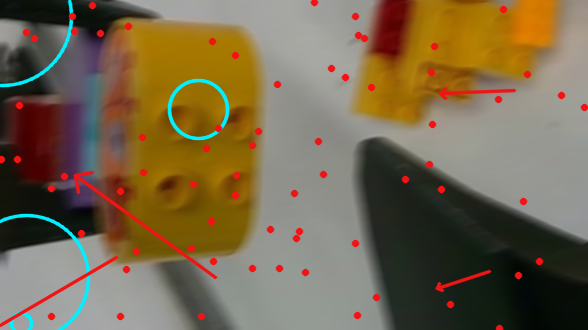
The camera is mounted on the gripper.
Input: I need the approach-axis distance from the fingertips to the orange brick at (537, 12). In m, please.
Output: 0.125 metres
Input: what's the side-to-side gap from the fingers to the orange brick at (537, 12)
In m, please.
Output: 0.156 metres to the right
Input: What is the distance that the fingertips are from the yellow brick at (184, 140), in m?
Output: 0.004 metres
